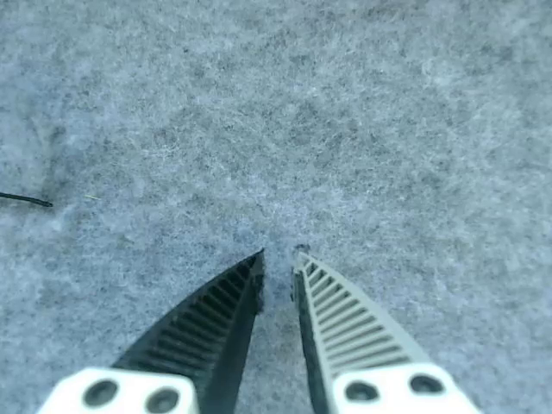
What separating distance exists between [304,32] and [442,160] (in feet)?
0.212

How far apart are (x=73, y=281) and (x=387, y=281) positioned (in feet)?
0.365

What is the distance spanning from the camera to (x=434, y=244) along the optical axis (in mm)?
129

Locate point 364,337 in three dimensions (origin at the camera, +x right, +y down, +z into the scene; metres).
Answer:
(0.021, 0.031, 0.091)

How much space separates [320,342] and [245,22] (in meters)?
0.111

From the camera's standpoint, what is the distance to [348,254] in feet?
0.431

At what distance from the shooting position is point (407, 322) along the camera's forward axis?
12.9 centimetres

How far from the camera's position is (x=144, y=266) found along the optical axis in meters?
0.139

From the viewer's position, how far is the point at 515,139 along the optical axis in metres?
0.127

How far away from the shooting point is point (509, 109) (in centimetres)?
12.8

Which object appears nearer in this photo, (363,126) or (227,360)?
(227,360)

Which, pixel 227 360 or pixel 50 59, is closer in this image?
pixel 227 360

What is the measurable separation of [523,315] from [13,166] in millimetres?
186

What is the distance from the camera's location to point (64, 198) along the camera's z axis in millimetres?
144

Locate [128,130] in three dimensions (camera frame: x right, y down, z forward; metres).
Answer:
(-0.054, -0.027, 0.142)

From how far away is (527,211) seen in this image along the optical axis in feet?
0.413

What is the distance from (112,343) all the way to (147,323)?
0.015 meters

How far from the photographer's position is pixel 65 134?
0.476 feet

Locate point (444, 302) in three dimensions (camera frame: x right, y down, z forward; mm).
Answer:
(55, 31, 127)

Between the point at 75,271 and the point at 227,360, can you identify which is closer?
the point at 227,360

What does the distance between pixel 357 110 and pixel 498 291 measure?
75 millimetres
